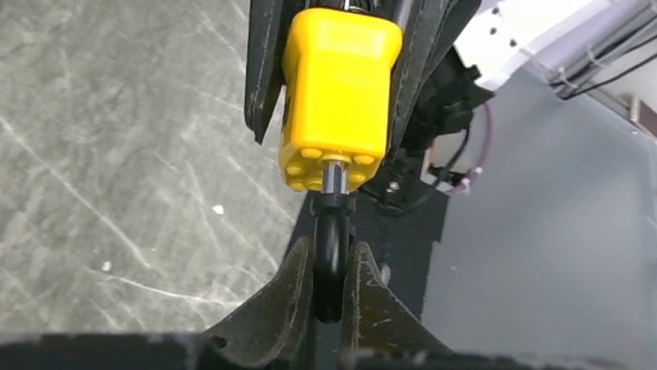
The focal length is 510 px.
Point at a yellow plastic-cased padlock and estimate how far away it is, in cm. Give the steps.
Location: (340, 53)
Opposite edges: (325, 164), (348, 12)
Apparent span = sqrt((348 - 325)^2 + (164 - 12)^2) = 154 px
Actual span ≈ 3.7 cm
Distance = focal length * actual span / apparent span = 510 * 3.7 / 154 = 12.3 cm
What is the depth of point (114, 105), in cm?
46.5
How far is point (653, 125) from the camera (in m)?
0.910
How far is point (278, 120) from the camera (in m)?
0.541
